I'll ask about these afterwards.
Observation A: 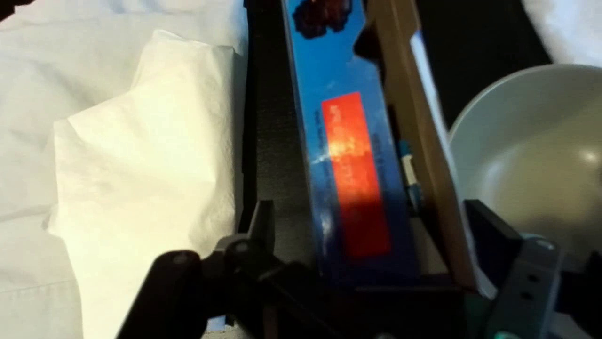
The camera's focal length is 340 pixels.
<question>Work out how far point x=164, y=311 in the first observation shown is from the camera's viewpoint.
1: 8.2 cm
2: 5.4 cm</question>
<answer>1: 8.2 cm</answer>
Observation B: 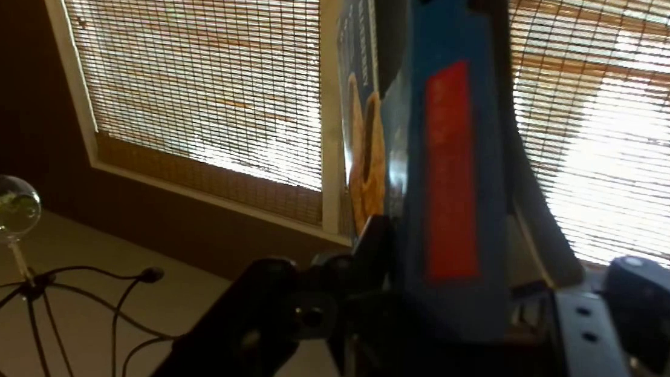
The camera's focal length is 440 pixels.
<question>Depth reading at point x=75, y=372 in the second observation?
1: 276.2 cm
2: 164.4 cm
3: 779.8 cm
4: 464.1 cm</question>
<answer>2: 164.4 cm</answer>
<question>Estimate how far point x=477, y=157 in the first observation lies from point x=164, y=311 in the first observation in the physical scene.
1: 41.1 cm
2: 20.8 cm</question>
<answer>2: 20.8 cm</answer>
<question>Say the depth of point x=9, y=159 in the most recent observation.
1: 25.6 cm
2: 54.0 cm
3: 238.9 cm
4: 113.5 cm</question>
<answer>3: 238.9 cm</answer>
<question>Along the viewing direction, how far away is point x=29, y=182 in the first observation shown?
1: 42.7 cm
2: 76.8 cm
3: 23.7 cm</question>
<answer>3: 23.7 cm</answer>
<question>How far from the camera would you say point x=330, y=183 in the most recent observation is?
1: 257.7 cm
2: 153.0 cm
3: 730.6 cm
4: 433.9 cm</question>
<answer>2: 153.0 cm</answer>
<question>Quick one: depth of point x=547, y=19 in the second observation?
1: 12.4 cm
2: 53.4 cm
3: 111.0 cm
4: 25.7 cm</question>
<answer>3: 111.0 cm</answer>
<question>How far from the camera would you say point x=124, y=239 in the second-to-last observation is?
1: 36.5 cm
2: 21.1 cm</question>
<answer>2: 21.1 cm</answer>
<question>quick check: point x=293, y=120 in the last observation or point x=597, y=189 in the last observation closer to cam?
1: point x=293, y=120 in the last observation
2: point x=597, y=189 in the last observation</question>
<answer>2: point x=597, y=189 in the last observation</answer>
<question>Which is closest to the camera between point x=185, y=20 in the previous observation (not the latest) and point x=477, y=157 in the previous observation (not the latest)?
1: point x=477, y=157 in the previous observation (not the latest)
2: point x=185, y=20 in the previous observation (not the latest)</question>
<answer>1: point x=477, y=157 in the previous observation (not the latest)</answer>
